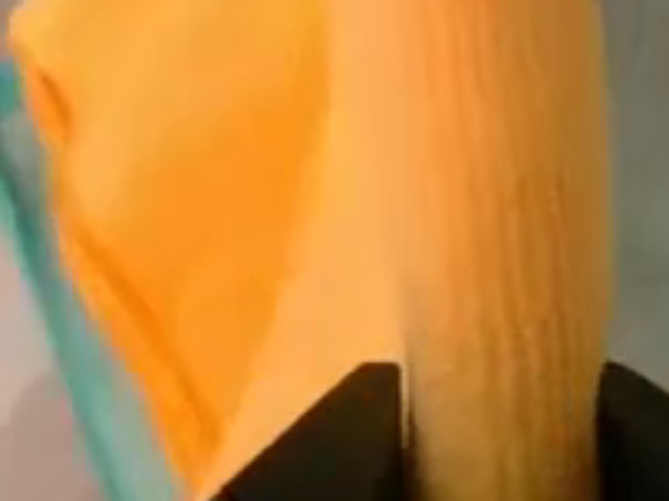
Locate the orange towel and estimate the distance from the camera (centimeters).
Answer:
(495, 311), 9.4 centimeters

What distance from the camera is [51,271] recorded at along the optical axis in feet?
0.824

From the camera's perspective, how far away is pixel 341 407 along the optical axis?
9.3 centimetres

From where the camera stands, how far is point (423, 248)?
98 millimetres

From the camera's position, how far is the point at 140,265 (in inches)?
8.90

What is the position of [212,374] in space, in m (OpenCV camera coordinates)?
(-0.024, 0.025, 0.219)

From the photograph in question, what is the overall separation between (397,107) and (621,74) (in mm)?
130

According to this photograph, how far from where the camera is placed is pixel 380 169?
0.342 feet

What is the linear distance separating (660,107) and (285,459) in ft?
0.525

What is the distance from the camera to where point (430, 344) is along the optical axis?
0.094 metres

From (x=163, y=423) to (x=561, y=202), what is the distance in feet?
0.483

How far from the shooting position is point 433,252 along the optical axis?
0.097 metres

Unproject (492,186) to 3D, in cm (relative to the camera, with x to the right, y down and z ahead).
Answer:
(1.5, -0.6, 9.8)

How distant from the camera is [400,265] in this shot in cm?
10.0

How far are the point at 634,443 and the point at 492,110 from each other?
1.35 inches
